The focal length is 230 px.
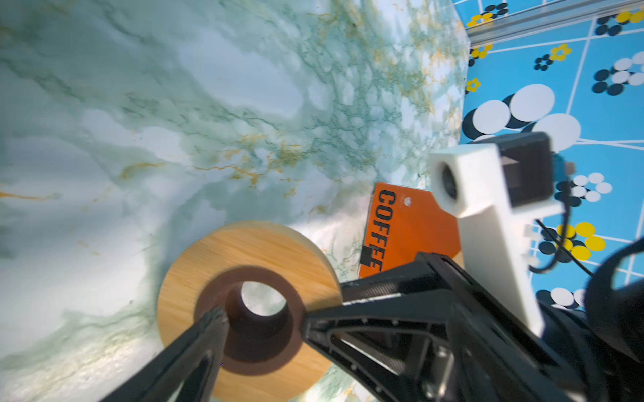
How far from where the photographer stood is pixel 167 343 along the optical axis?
117mm

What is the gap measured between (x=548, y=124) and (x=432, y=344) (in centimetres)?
61.2

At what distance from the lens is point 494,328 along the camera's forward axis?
4.03 inches

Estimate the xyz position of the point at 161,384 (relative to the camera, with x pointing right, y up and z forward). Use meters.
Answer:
(-0.047, -0.050, 0.060)

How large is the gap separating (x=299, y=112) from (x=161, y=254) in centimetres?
12.8

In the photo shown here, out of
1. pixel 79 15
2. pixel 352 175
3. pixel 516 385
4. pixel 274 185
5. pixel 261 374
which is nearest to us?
pixel 516 385

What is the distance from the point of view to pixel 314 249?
0.396ft

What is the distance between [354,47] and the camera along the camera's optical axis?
0.745 feet

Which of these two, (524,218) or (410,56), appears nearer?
(524,218)

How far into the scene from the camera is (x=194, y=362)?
2.95 inches

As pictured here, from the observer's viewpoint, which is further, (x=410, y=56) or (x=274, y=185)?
(x=410, y=56)

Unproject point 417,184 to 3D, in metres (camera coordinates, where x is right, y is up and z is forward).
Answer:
(0.140, 0.002, 0.389)

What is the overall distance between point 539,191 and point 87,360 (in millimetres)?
224

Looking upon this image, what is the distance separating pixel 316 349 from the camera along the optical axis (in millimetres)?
116

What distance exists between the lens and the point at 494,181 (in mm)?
102

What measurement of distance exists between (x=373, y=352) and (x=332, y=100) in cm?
18.4

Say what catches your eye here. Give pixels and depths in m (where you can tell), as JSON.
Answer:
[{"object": "wooden ring", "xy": [244, 244]}, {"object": "orange COFFEE plate", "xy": [408, 226], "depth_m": 0.248}]

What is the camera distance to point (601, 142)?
0.451 metres
